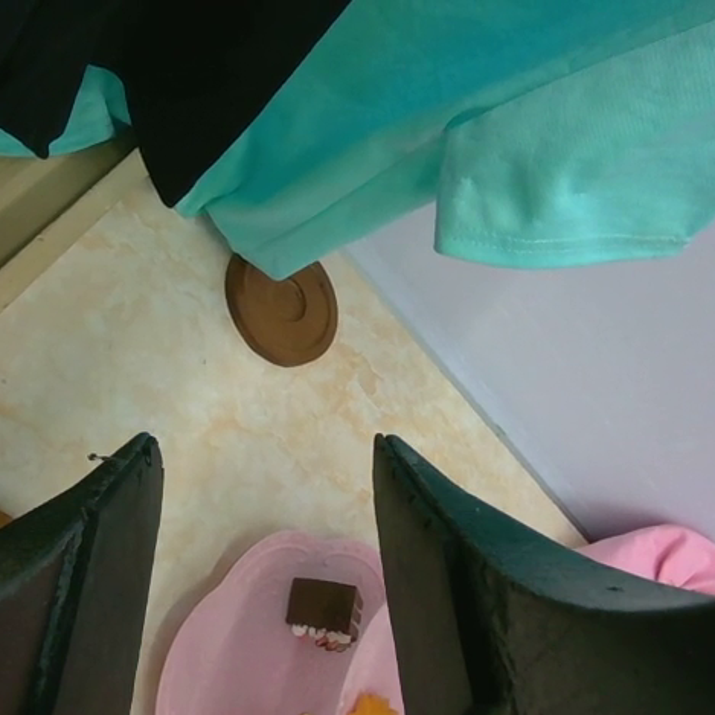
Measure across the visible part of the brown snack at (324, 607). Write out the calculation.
True size ≈ 4.5 cm
Edge pixels: (318, 647), (329, 581)
Apparent size = √((329 − 318)² + (647 − 581)²) = 67 px
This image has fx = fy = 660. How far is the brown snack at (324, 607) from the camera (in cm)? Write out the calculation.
Distance from the camera = focal length × true size ÷ apparent size = 660 × 4.5 ÷ 67 = 44.3 cm
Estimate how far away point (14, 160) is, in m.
0.415
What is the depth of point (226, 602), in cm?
42.6
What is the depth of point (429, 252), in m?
0.610
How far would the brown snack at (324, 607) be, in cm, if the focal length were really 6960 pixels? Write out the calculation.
Distance from the camera = focal length × true size ÷ apparent size = 6960 × 4.5 ÷ 67 = 467.5 cm
